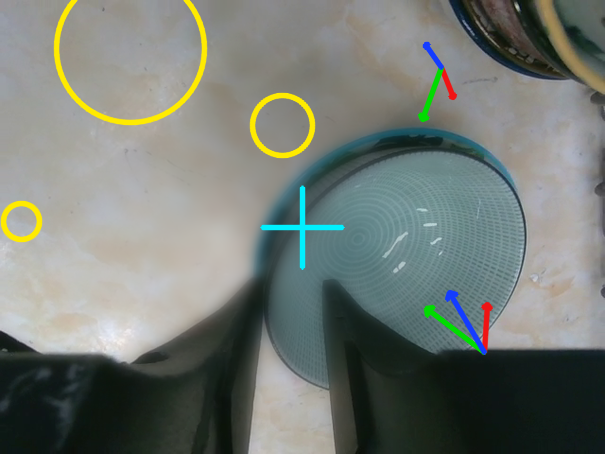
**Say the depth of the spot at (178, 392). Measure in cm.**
roughly 4.6 cm

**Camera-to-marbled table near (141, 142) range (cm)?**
roughly 17.4 cm

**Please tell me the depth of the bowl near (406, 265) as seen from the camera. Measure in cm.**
roughly 18.0 cm

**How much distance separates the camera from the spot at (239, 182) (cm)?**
roughly 19.0 cm

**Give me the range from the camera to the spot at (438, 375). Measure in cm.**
roughly 3.7 cm

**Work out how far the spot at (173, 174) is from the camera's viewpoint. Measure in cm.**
roughly 18.2 cm

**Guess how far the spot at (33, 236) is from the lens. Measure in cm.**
roughly 18.4 cm

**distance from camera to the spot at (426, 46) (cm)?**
roughly 17.7 cm

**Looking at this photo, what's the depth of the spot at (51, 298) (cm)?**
roughly 20.0 cm

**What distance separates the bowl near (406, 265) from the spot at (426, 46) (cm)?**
roughly 10.6 cm

